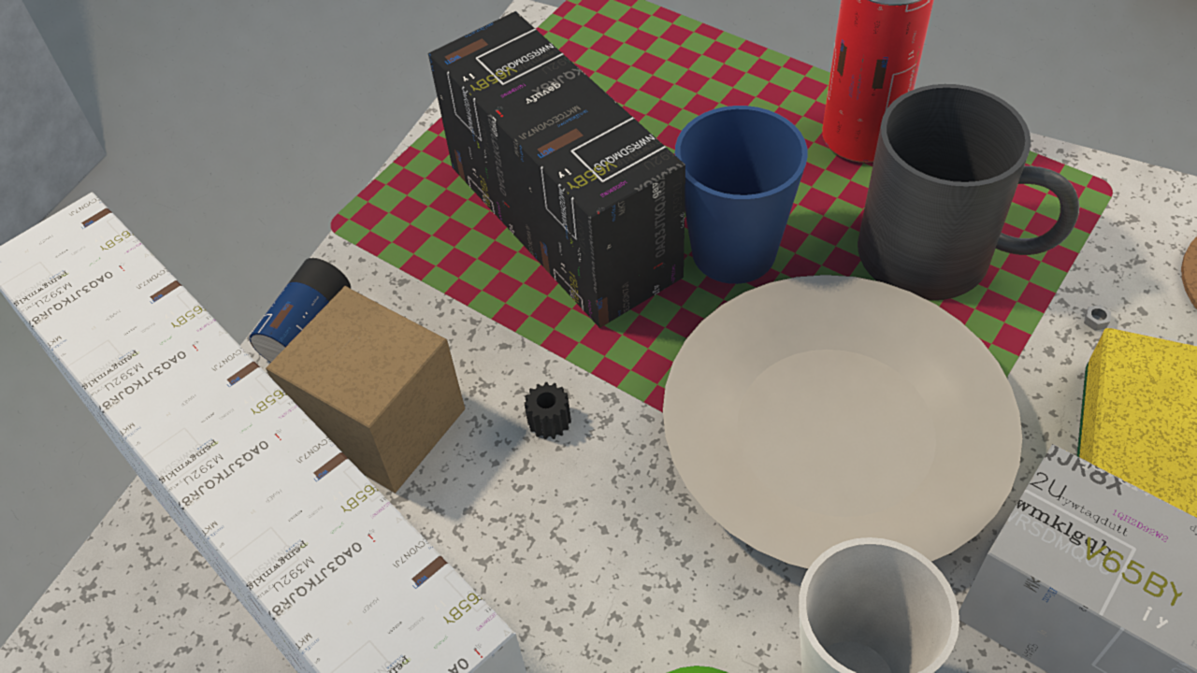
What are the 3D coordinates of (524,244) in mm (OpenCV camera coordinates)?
(-47, -58, 730)

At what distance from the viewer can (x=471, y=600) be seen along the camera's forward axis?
1.254 feet

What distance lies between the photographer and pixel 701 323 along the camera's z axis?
663 millimetres

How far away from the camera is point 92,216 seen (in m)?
0.495

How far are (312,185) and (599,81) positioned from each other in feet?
4.493

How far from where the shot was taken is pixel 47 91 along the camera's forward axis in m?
1.982

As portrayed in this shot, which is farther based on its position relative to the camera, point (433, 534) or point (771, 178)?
point (771, 178)

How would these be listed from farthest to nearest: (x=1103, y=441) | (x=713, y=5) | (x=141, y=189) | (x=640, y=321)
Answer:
(x=713, y=5) → (x=141, y=189) → (x=640, y=321) → (x=1103, y=441)

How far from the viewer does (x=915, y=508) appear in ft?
1.977

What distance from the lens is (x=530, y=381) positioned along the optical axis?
0.671 m

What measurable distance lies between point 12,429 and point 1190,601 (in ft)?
5.753

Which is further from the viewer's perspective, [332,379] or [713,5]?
[713,5]

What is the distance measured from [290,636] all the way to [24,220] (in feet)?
6.260

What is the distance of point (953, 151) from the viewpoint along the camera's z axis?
2.282 ft

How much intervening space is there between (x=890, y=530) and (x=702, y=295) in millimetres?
187

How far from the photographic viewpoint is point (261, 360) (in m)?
0.690

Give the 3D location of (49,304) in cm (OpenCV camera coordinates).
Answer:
(-22.3, -1.3, 46.7)
